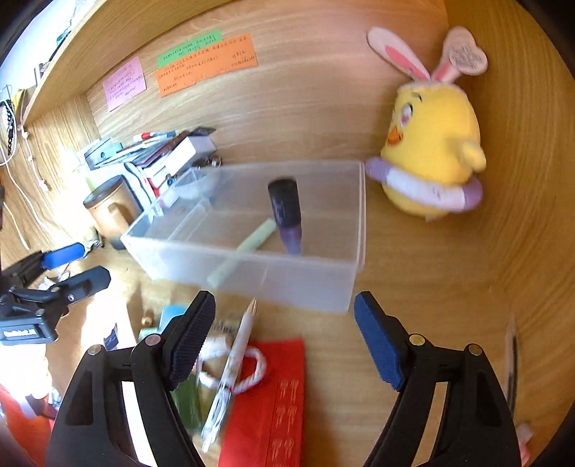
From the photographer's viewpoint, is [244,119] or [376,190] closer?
[376,190]

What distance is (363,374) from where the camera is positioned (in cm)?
14.5

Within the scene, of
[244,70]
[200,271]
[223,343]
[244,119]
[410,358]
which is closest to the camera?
[410,358]

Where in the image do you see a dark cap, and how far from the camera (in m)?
(286, 215), 0.203 m

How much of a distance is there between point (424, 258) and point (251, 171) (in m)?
0.245

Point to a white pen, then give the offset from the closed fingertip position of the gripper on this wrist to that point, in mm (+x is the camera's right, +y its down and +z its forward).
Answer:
(233, 362), offset (-41, 63, 27)

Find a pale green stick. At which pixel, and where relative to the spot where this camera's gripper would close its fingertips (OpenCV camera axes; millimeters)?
(251, 244), offset (-38, -30, 130)

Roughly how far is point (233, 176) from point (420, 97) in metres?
0.269

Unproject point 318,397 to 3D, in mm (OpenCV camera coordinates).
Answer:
(27, 123, 138)

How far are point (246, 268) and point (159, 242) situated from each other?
95mm

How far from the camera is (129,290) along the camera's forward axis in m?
0.258

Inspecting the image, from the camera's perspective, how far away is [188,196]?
0.320 meters

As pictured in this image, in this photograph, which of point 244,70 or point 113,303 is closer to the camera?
point 113,303

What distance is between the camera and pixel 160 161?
34.7 cm

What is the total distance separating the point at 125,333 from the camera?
20.2 cm

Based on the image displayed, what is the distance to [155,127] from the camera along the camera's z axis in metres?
0.380

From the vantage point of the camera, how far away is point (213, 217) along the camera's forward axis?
1.124ft

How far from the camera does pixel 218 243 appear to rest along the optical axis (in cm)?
29.2

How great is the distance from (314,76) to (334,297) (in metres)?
0.316

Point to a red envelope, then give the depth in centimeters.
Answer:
(273, 394), 13.8 centimeters

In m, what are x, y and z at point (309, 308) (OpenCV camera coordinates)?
(0.024, 0.065, 0.201)

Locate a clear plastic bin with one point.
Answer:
(316, 283)
